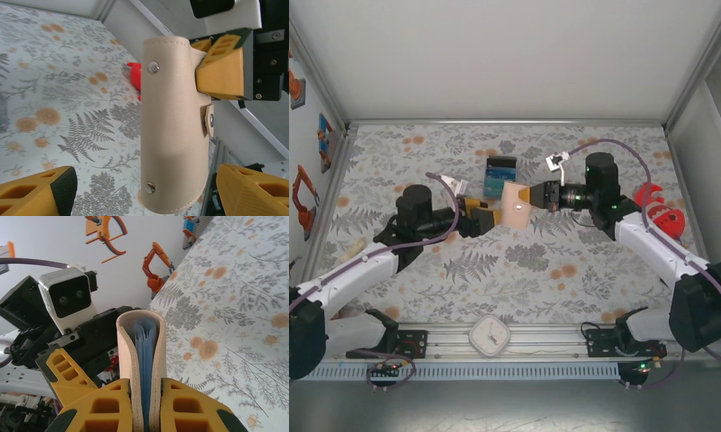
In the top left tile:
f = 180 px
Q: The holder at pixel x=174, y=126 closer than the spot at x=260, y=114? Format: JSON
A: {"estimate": true}
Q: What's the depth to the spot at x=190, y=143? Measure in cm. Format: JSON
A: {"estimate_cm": 10.6}
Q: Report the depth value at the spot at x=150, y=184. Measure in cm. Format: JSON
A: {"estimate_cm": 10.9}
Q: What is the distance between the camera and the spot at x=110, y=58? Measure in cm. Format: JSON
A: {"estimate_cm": 61.2}
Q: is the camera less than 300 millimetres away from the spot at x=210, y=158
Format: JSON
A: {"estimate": false}
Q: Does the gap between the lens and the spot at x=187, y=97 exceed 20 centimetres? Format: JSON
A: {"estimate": false}
